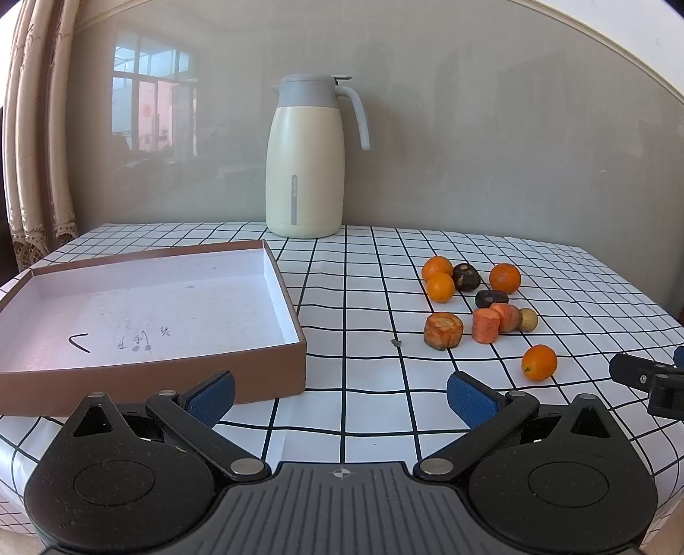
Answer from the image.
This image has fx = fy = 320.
Operator: How distant is the shallow box seen at [273, 274] from the point at [574, 162] in centimeters?
Robot: Straight line: 69.0 cm.
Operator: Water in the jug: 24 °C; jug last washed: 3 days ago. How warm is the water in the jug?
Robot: 24 °C
Operator: Is the point at [441, 396] in front of the shallow box seen at [273, 274], as seen from the camera?
Robot: yep
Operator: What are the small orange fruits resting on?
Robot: A white tablecloth with black grid lines.
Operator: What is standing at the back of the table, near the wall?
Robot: It is a cream jug with a grey lid and handle.
Operator: Checking: how far is the point at [242, 112] from my camera right now in centimeters?
Robot: Roughly 54.2 cm from the viewpoint.
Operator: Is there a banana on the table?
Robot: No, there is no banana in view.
